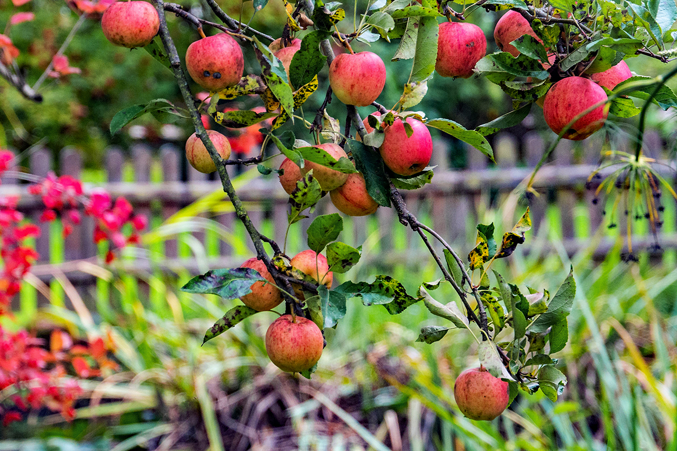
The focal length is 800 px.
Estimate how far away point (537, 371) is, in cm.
84.0
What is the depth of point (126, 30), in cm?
87.3
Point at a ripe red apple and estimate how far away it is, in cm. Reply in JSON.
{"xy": [573, 106], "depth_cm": 82.4}
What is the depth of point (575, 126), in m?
0.841
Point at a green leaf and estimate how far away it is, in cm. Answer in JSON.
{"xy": [225, 282], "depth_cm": 81.7}
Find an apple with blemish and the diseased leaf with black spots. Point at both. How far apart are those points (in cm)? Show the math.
Apple with blemish: at (215, 62), depth ≈ 85.7 cm
Diseased leaf with black spots: at (229, 321), depth ≈ 86.2 cm
Offset across the image ≈ 27.9 cm
Depth offset = 86.2 − 85.7 = 0.5 cm
Distance = √(offset across the image² + depth offset²) = √(27.9² + 0.5²) = 27.9 cm
